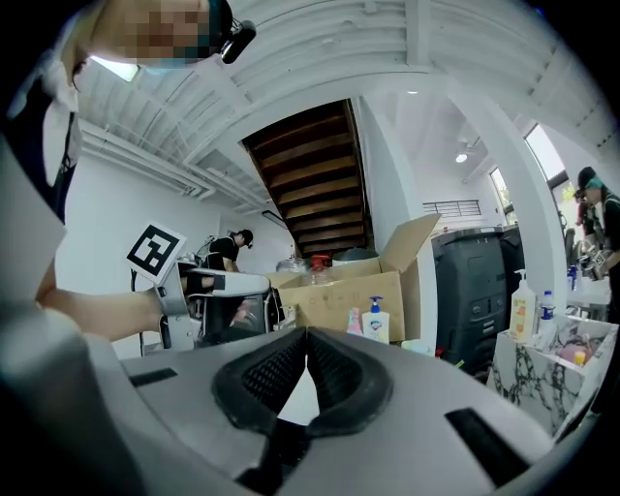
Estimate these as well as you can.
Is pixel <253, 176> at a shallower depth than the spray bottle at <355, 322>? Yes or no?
no
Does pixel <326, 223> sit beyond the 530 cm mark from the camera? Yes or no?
no
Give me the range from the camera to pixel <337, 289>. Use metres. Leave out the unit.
0.539
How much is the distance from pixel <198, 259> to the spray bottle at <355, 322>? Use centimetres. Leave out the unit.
36.1
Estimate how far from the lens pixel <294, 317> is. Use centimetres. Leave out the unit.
57.8
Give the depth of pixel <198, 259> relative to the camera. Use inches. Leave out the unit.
7.9
